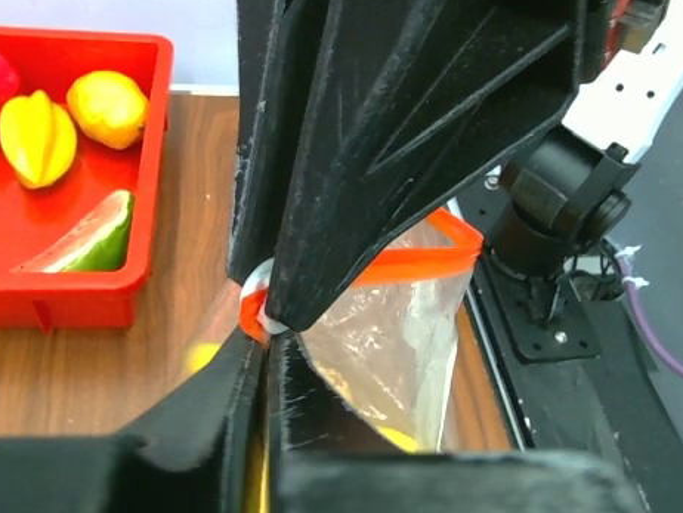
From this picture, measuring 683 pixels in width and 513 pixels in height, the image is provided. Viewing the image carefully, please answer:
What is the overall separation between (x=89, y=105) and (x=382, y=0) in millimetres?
470

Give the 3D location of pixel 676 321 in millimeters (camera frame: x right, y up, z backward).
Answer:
(283, -55, -507)

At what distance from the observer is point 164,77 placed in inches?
19.09

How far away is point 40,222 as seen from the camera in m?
0.460

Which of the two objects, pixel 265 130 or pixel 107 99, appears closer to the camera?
pixel 265 130

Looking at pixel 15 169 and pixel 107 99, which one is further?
pixel 107 99

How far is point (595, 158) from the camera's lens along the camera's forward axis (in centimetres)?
39.1

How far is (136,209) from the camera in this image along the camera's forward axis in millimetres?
387

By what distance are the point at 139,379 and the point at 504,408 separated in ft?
0.867

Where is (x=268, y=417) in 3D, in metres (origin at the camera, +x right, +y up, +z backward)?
(-0.011, -0.024, -0.087)

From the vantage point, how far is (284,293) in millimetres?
117

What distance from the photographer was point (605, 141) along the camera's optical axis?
383 mm

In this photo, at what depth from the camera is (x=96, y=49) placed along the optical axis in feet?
1.658

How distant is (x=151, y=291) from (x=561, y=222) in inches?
12.07

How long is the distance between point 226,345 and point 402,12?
0.075 meters

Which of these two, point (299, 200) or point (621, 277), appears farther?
point (621, 277)

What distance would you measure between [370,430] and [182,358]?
35.4cm

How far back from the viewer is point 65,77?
51.9cm

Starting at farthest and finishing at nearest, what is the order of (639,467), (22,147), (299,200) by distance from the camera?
(22,147)
(639,467)
(299,200)

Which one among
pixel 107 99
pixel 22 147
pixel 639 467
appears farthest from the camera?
pixel 107 99

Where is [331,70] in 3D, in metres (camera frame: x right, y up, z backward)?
(-0.002, 0.031, -0.094)

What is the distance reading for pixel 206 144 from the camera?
21.83 inches
